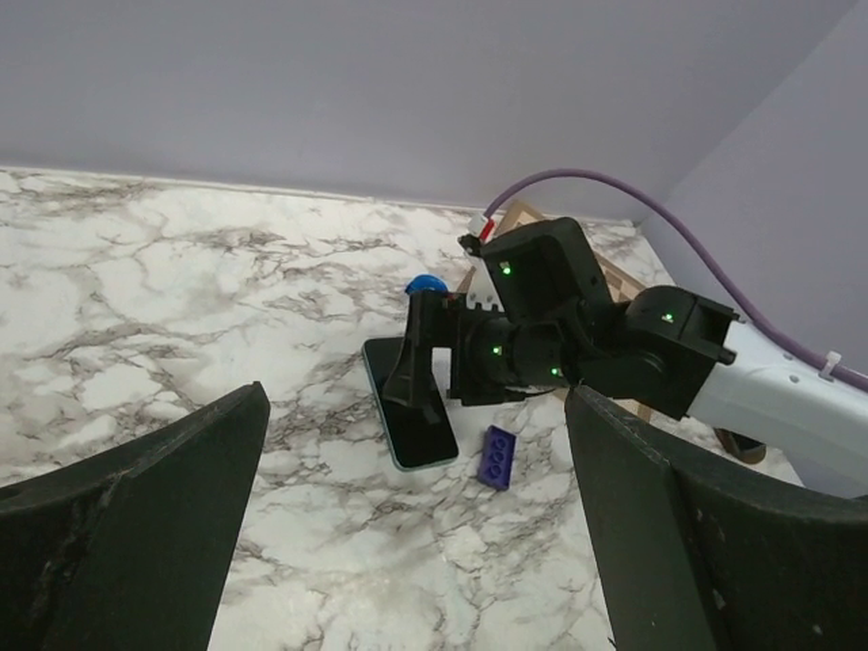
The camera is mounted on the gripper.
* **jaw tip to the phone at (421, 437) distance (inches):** 15
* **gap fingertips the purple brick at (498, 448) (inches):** 17
